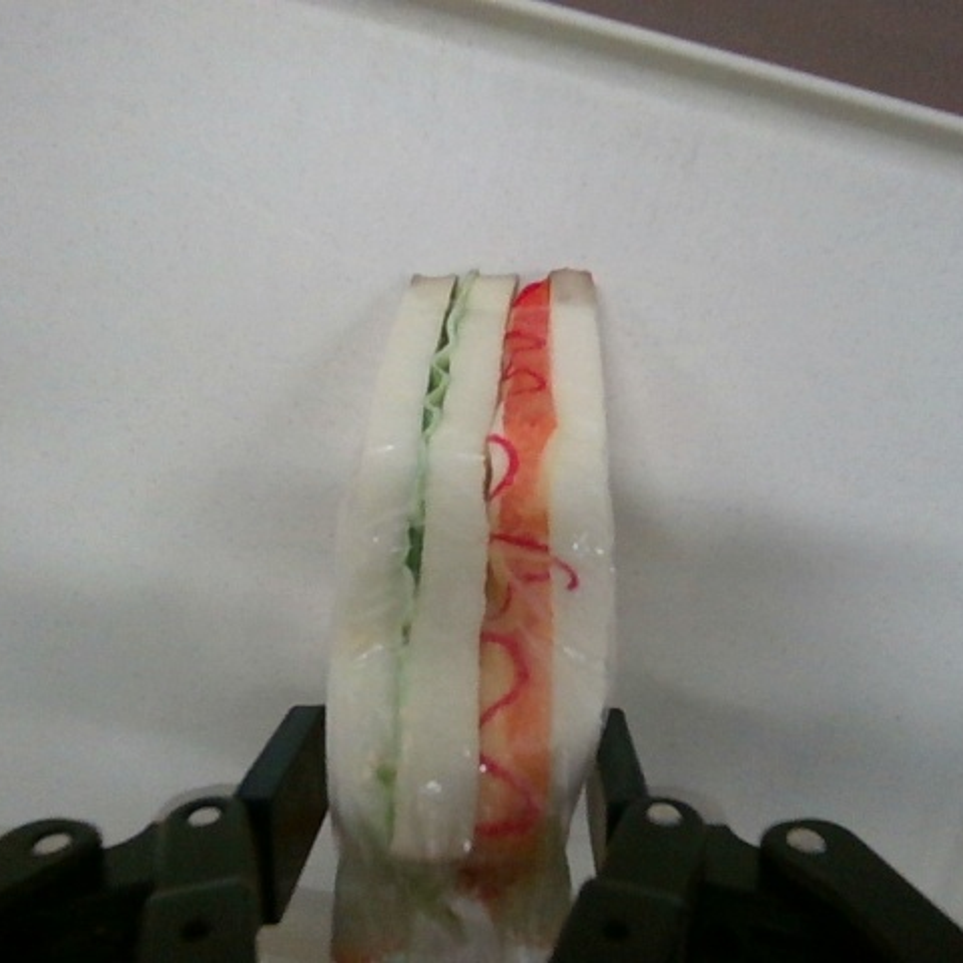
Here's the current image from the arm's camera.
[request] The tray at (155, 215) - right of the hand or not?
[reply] Nope.
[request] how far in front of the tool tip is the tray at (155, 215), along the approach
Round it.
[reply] 5 centimeters.
